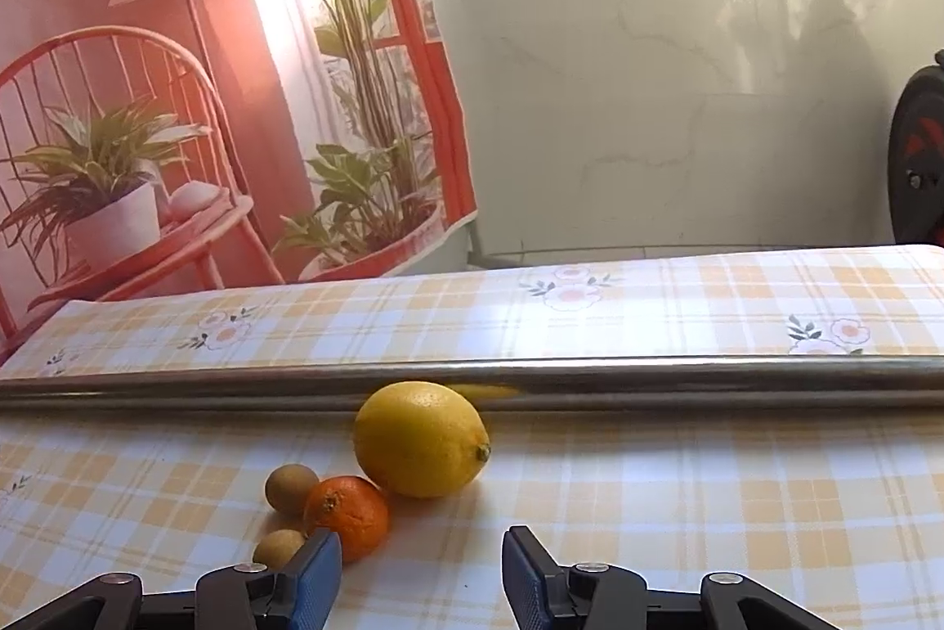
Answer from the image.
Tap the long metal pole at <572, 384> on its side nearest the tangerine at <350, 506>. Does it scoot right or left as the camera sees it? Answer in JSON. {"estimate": "right"}
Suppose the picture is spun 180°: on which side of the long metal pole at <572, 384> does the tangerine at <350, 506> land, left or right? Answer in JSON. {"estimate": "right"}
